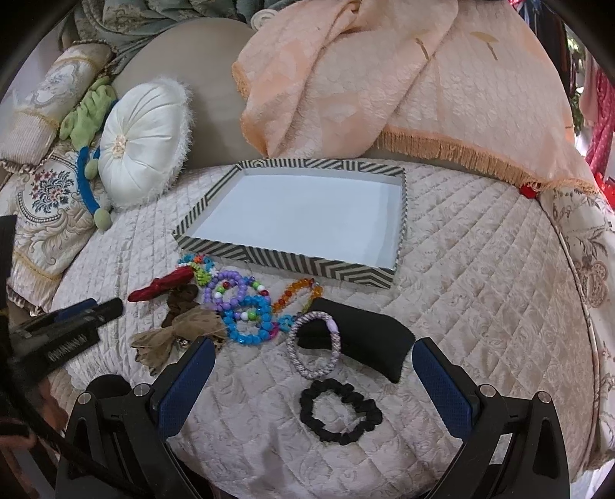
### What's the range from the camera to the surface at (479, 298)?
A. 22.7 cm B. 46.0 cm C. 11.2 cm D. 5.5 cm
A

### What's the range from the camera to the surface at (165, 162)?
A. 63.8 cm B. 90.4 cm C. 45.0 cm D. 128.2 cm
C

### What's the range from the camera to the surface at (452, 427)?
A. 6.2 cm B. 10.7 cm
A

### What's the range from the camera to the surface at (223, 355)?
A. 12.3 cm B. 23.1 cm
B

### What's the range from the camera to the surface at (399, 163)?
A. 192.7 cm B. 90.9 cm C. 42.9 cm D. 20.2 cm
C

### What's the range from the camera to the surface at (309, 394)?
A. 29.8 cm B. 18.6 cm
B

